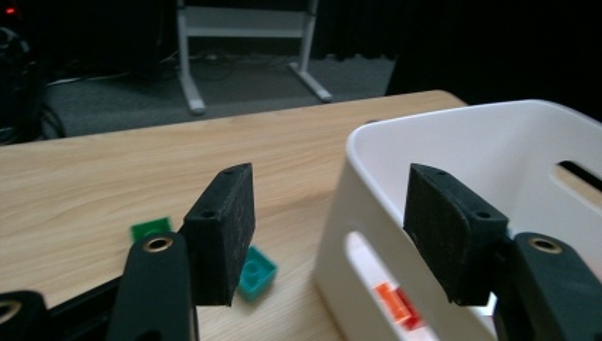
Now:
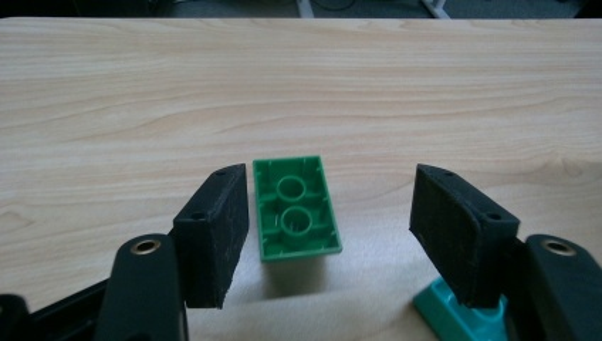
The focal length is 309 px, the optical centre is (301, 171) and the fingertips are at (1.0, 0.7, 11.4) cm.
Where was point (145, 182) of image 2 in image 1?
[60, 253]
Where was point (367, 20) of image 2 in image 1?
[209, 121]
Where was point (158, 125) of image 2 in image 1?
[63, 217]
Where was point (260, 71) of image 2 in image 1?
[133, 169]
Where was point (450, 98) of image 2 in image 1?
[258, 166]
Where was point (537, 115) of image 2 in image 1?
[307, 168]
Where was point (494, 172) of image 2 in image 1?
[279, 205]
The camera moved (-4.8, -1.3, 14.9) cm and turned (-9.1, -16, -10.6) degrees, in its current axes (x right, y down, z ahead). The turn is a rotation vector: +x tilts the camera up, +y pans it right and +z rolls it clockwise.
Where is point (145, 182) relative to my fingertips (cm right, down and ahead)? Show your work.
In image 1: (60, 253)
Lens distortion: small, but the parallax is too slight for a reliable depth
Depth by eye ≈ 15.7 cm
Right of the camera = (x - centre x) * depth / focal length = (145 - 301) * 15.7 / 309 = -7.9 cm
Down from the camera = (y - centre y) * depth / focal length = (182 - 171) * 15.7 / 309 = 0.6 cm
Offset = (right, down, depth) - fingertips = (-7.9, 0.6, 15.7) - (1.0, 0.7, 11.4) = (-8.9, -0.1, 4.3) cm
Is that point where the fingertips would close? no
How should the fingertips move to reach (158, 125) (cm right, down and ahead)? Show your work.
In image 1: (63, 217)
Lens distortion: small, but the parallax is too slight for a reliable depth
Depth by eye ≈ 18.0 cm
Right of the camera = (x - centre x) * depth / focal length = (158 - 301) * 18.0 / 309 = -8.3 cm
Down from the camera = (y - centre y) * depth / focal length = (125 - 171) * 18.0 / 309 = -2.7 cm
Offset = (right, down, depth) - fingertips = (-8.3, -2.7, 18.0) - (1.0, 0.7, 11.4) = (-9.3, -3.4, 6.6) cm
Is that point where the fingertips would close? no
